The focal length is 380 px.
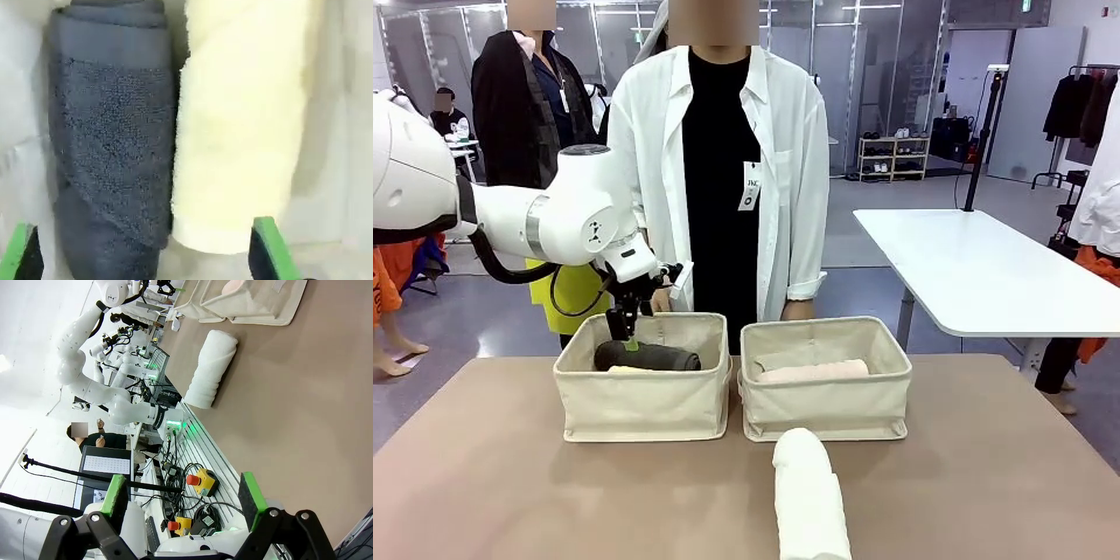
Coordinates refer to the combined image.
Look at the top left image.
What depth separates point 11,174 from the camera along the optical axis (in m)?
0.206

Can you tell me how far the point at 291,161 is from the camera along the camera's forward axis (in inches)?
8.17

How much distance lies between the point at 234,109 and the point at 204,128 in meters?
0.020

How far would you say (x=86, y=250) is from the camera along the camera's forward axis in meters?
0.237

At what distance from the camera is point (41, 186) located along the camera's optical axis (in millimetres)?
233

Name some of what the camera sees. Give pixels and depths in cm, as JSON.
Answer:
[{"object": "grey towel", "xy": [110, 140], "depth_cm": 20.7}, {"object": "yellow towel", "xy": [249, 66], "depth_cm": 18.2}]

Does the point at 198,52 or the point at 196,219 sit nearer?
the point at 198,52

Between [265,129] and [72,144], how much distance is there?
4.29 inches

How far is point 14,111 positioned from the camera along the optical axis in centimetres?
21.0

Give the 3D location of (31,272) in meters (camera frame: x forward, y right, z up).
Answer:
(0.118, -0.052, -0.047)

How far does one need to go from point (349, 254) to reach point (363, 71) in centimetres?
14.2

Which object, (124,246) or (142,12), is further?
(124,246)

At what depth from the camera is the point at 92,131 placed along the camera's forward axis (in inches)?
8.12

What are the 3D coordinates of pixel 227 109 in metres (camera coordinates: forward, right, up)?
(0.195, 0.021, 0.015)

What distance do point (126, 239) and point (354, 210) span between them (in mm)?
168

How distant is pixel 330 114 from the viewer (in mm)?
256

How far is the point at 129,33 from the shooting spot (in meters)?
0.193
